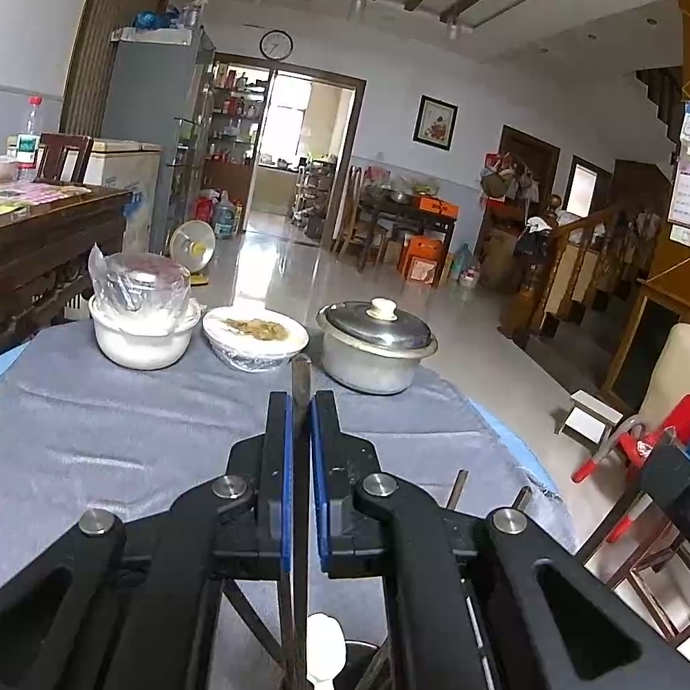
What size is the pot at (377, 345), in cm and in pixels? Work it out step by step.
True size: about 19.9 cm
Edges: (322, 353), (435, 339)
Size in the image = sqrt((435 - 322)^2 + (353 - 339)^2) = 114 px
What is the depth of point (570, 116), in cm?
442.7
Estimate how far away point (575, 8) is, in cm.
218.3
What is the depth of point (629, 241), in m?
2.839
